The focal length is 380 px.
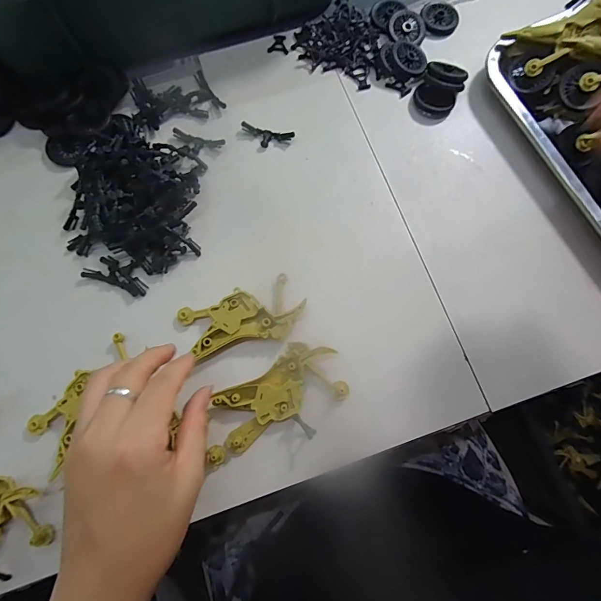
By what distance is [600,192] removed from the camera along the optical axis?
30.7cm

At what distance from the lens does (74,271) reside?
1.040 ft

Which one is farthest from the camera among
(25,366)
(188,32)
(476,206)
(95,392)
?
(188,32)

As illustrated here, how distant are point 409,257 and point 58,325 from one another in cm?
29.4

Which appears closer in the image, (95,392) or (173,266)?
(95,392)

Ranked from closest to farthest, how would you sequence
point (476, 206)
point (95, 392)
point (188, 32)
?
1. point (95, 392)
2. point (476, 206)
3. point (188, 32)

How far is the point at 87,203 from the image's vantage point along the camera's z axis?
1.032ft

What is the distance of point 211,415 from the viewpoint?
0.284 metres

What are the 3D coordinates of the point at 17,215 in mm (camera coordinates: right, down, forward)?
(-246, -74, 327)

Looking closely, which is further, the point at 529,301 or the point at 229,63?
the point at 229,63

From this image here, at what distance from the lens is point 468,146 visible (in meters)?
0.348

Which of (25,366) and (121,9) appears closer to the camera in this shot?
(25,366)

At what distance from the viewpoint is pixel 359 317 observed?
314 mm

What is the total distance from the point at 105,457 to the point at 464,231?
30.4 centimetres

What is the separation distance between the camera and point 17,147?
13.53 inches

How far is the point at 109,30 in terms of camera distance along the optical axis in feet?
1.111

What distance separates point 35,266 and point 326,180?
261 millimetres

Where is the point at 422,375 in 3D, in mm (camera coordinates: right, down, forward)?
(98, 61, 304)

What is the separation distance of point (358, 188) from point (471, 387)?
0.192 m

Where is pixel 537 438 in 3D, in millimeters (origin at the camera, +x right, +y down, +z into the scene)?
(453, 263, 722)

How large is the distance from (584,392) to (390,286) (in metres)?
0.690

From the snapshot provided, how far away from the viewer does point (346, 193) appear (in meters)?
0.338

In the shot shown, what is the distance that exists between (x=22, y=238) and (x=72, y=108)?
122 mm
